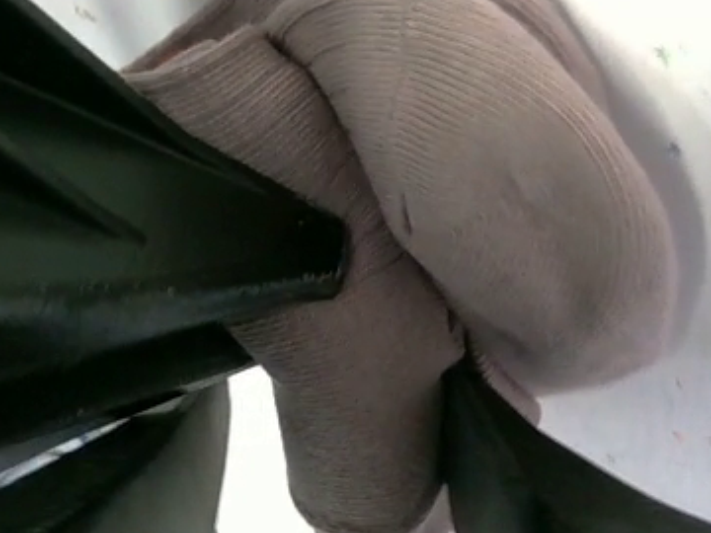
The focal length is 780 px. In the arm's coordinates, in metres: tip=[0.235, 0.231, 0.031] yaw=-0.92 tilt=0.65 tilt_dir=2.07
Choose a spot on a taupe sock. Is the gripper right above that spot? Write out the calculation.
Taupe sock: pixel (388, 60)
Where the gripper would land: (396, 314)
Error right in the image ~ 0.007 m
Error up in the image ~ 0.067 m
Image right, in the arm's axes = (cos(yaw), sin(yaw)) = (cos(-0.92), sin(-0.92)) = (0.606, -0.796)
Image up, in the arm's axes = (-sin(yaw), cos(yaw)) = (0.796, 0.606)
Move = error right * image right + error up * image up = 0.007 * (0.606, -0.796) + 0.067 * (0.796, 0.606) = (0.058, 0.035) m
Goal = tip + move = (0.235, 0.231) + (0.058, 0.035) = (0.293, 0.266) m
Distance to move = sqrt(0.058**2 + 0.035**2) = 0.068 m
Lined up (within 0.02 m)? 0.068 >= 0.02, so no
